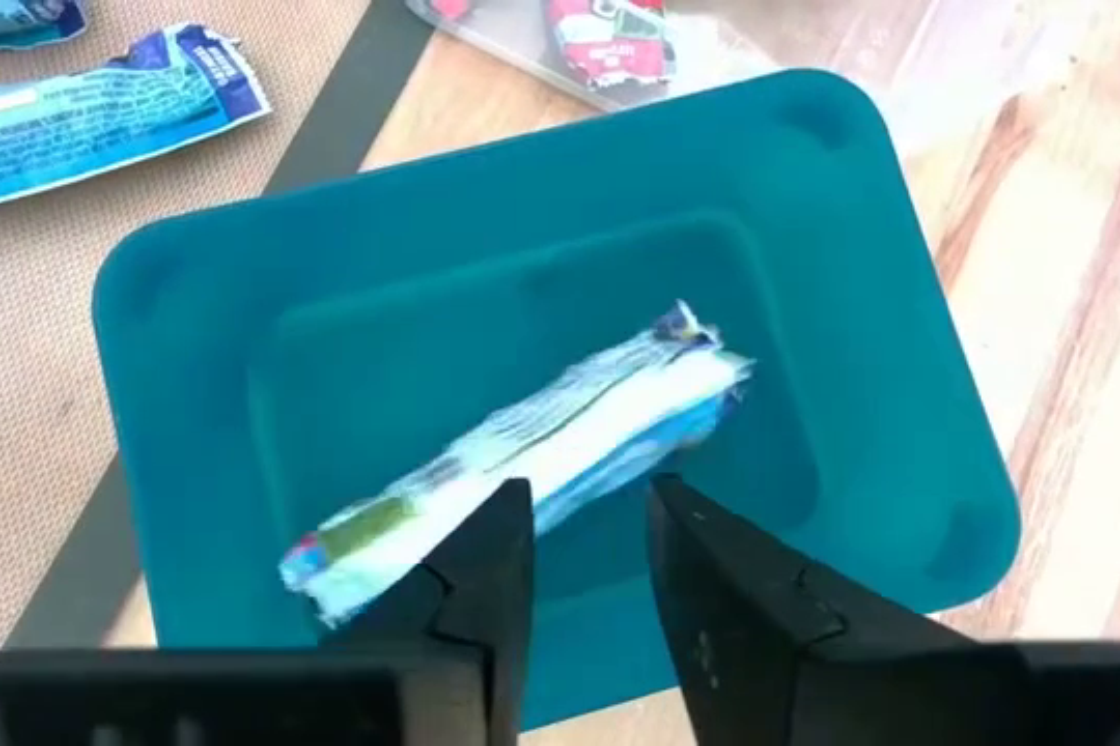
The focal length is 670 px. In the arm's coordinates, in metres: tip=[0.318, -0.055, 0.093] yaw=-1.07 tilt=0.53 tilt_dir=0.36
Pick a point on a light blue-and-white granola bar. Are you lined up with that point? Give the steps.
Light blue-and-white granola bar: at (517, 456)
Spot straight below the gripper: (541, 497)
Gap right in the image ~ -0.007 m
Gap up in the image ~ 0.011 m
Image right, in the arm's axes = (cos(yaw), sin(yaw)) = (cos(-1.07), sin(-1.07)) = (0.480, -0.877)
Image up, in the arm's axes = (-sin(yaw), cos(yaw)) = (0.877, 0.480)
Move = gap right * image right + gap up * image up = -0.007 * (0.480, -0.877) + 0.011 * (0.877, 0.480) = (0.006, 0.011) m
Target = tip + move = (0.318, -0.055) + (0.006, 0.011) = (0.324, -0.044) m
Length of the move = sqrt(0.006**2 + 0.011**2) = 0.013 m
Lined up (within 0.02 m)? 0.013 < 0.02, so yes
